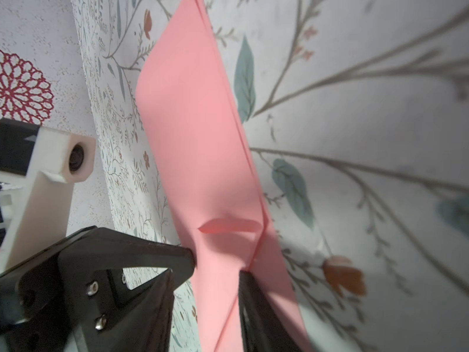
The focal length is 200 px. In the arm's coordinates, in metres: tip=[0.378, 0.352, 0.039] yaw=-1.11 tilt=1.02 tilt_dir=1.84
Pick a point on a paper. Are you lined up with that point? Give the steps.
Paper: at (193, 137)
Going straight down, the gripper lands at: (231, 268)
Offset right in the picture ≈ -0.033 m
Offset up in the picture ≈ 0.060 m
Picture right, in the arm's axes = (cos(yaw), sin(yaw)) = (cos(-1.11), sin(-1.11)) = (0.445, -0.896)
Picture up, in the arm's axes = (-sin(yaw), cos(yaw)) = (0.896, 0.445)
Move = offset right × picture right + offset up × picture up = -0.033 × (0.445, -0.896) + 0.060 × (0.896, 0.445) = (0.039, 0.056) m
Target = tip + move = (0.378, 0.352) + (0.039, 0.056) = (0.417, 0.408) m
Distance to move = √(0.039² + 0.056²) = 0.068 m
Lined up (within 0.02 m)? 0.068 ≥ 0.02, so no
